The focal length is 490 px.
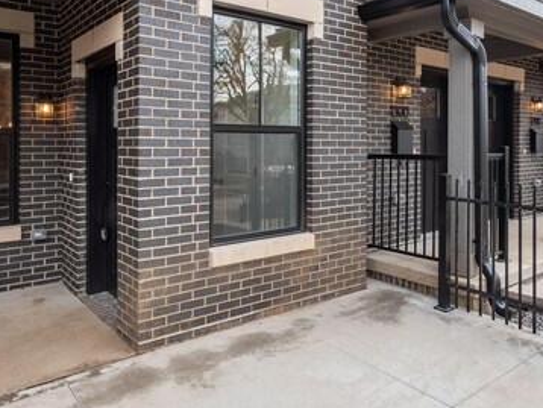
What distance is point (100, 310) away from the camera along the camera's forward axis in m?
4.77

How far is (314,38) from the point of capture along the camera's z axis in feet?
15.2

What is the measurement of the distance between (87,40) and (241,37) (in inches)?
60.3

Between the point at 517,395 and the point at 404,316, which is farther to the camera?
the point at 404,316

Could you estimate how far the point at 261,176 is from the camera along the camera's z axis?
4533 millimetres

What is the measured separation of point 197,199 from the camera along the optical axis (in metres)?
4.00

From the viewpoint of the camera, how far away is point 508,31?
543cm

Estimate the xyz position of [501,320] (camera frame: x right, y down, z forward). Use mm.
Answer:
(2064, 1038, 4429)

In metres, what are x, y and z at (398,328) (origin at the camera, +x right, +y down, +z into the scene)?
(1.09, 1.06, 4.25)

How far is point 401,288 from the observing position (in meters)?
5.29

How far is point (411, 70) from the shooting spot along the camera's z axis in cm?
636

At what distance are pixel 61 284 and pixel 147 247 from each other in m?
2.36

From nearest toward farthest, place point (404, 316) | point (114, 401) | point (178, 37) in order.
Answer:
point (114, 401) < point (178, 37) < point (404, 316)

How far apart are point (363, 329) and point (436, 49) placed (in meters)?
4.39

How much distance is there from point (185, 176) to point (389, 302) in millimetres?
2407

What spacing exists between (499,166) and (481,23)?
1.56 metres

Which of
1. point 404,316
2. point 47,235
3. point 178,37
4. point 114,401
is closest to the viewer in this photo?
point 114,401

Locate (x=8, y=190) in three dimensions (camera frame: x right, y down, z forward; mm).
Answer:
(-2844, -158, 5292)

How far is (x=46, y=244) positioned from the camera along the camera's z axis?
218 inches

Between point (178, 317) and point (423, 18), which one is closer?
point (178, 317)

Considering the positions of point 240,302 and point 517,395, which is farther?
point 240,302

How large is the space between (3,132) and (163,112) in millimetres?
2485

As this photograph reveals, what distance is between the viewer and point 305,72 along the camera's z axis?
469 cm
